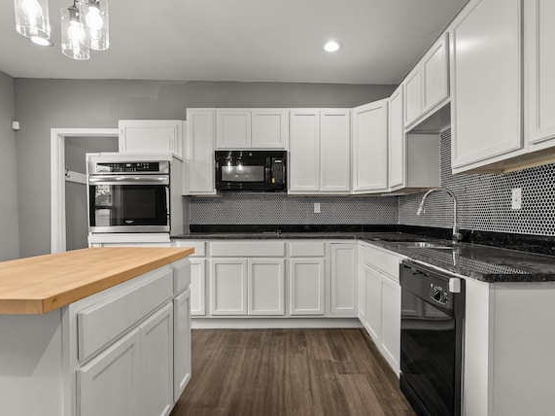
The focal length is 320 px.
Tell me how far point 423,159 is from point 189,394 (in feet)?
8.37

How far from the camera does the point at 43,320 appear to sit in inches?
33.9

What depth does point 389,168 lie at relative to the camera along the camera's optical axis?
3.11m

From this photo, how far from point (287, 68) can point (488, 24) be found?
2178mm

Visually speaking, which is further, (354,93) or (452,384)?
(354,93)

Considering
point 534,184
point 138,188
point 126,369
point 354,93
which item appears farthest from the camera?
point 354,93

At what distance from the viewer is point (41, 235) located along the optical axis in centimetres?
376

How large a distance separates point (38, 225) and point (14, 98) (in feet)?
4.89

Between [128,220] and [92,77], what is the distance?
1.88 metres

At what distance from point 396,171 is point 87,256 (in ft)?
8.20

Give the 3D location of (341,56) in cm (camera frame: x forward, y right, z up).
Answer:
(316, 64, 150)

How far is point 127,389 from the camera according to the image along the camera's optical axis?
118cm

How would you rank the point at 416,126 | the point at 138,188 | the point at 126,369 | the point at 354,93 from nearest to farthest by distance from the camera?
the point at 126,369 → the point at 416,126 → the point at 138,188 → the point at 354,93

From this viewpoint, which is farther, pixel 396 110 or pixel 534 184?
pixel 396 110

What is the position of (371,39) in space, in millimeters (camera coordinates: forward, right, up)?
(2843, 844, 1508)

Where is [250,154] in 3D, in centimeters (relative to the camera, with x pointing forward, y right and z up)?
(339, -29, 57)

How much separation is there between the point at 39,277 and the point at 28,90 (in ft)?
12.5

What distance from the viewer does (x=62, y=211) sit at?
3.81m

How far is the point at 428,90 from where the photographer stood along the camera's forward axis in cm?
221

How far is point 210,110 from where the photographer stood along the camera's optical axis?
344cm

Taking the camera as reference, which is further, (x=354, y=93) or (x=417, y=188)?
(x=354, y=93)

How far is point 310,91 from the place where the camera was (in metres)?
3.79

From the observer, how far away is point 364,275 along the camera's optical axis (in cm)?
295
